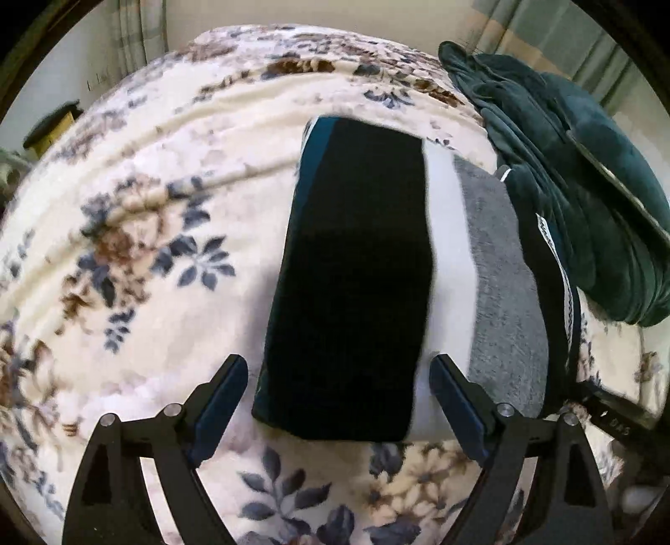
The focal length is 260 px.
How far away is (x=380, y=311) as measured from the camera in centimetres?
13.4

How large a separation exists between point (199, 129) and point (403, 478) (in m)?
0.447

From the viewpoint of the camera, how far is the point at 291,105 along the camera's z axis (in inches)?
12.46

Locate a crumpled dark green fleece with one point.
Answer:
(586, 188)

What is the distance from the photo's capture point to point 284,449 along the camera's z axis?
16.2cm

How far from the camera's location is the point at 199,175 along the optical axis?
9.46 inches

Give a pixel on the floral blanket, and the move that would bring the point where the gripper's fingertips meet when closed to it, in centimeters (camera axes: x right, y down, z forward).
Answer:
[145,229], offset (-19.7, -8.7, 7.8)

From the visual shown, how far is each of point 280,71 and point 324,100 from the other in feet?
0.415

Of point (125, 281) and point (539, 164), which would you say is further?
point (539, 164)

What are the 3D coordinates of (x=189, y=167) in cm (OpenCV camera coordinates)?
(-16.9, -13.0, 24.0)

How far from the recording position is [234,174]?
0.827 ft

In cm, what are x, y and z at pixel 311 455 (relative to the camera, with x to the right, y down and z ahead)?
(-1.9, 13.3, 16.3)

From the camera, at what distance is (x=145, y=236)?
0.206 meters

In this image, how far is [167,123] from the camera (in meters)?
0.252

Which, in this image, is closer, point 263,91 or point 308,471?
point 308,471

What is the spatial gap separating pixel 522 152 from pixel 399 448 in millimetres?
497

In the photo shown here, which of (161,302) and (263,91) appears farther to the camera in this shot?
(263,91)

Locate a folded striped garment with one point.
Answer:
(355, 273)

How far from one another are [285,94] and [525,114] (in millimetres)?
470

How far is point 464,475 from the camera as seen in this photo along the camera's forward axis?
0.165 m
